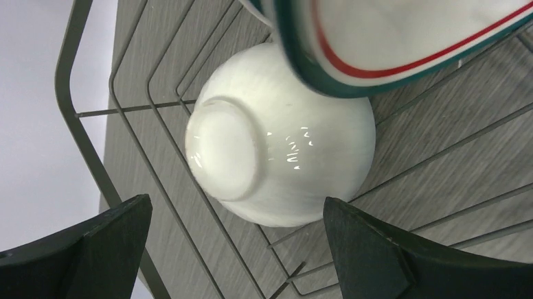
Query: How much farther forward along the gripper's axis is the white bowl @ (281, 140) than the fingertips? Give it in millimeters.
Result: around 15 millimeters
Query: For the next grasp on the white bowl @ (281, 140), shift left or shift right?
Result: right
